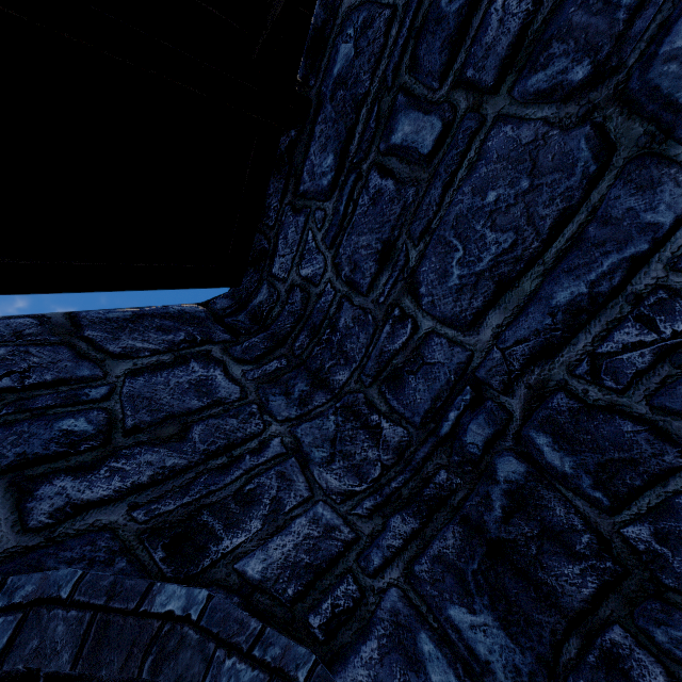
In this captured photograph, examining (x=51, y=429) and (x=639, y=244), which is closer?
(x=639, y=244)

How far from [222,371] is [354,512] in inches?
56.8

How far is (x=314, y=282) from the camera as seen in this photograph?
2928mm

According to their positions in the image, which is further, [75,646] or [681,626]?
[681,626]

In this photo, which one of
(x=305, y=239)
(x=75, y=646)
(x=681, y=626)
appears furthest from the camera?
(x=305, y=239)

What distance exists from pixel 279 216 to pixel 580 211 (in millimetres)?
2277

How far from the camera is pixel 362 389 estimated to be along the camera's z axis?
2.71 m

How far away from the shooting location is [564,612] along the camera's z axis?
1.93m

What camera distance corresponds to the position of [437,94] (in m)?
2.06

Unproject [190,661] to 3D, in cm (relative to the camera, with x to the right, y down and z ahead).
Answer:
(-54, 115, 123)

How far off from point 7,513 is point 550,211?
291 centimetres

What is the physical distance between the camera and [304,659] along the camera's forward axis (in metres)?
1.35

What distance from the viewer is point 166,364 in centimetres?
254

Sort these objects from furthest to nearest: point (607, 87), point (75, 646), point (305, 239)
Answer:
point (305, 239)
point (607, 87)
point (75, 646)

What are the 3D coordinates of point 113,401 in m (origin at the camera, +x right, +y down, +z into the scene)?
(-1.41, 0.37, 2.11)

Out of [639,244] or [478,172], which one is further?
[478,172]

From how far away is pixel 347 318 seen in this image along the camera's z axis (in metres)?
2.75

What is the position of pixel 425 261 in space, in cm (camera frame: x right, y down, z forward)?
(56, -53, 226)

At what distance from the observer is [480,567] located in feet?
6.72

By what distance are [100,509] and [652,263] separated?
2806 millimetres

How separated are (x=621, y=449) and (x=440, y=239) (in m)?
1.51

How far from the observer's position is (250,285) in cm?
345

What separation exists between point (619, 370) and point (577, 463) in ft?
1.84
